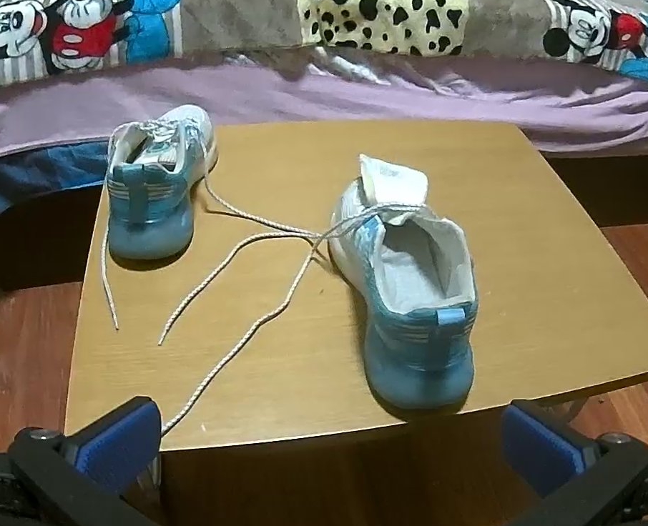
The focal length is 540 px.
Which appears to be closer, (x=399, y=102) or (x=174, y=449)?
(x=174, y=449)

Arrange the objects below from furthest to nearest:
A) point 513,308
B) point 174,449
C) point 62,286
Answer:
point 62,286, point 513,308, point 174,449

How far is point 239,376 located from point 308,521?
32.6 cm

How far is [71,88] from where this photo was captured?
2.329 feet

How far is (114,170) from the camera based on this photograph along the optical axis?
490 mm

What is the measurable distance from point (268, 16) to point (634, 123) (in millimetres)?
776

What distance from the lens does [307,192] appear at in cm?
65.2

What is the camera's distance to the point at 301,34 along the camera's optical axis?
29.89 inches

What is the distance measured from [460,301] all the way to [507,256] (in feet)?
0.80

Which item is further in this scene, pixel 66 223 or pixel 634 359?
pixel 66 223

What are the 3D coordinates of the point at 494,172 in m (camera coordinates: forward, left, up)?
(0.722, -0.241, 0.130)

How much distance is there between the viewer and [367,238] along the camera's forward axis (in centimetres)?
47.7

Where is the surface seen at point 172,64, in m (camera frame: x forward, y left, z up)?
(0.744, 0.229, 0.301)

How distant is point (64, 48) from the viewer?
0.67 meters

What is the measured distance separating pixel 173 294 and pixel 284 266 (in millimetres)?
119

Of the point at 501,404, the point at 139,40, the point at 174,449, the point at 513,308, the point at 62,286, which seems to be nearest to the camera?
the point at 174,449

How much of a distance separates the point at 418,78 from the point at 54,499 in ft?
2.93

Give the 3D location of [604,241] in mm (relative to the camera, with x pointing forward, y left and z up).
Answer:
(631, -367, 31)

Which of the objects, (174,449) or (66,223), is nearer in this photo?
(174,449)

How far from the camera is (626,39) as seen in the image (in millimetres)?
880

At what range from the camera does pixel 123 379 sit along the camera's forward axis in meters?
0.44

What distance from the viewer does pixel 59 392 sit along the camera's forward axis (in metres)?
0.76

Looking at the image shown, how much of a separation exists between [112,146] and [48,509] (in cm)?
54.1
